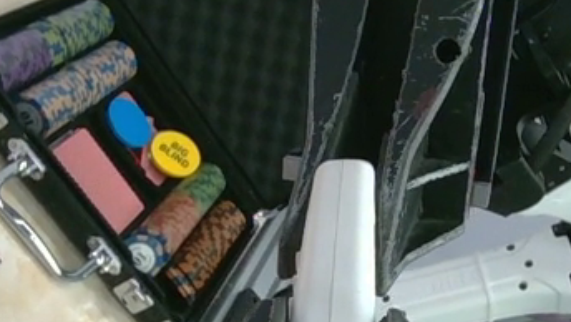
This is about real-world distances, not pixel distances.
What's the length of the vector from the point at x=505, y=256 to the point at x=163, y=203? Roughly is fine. Around 0.31 m
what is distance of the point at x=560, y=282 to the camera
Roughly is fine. Around 0.55 m
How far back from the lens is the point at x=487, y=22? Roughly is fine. Around 0.24 m
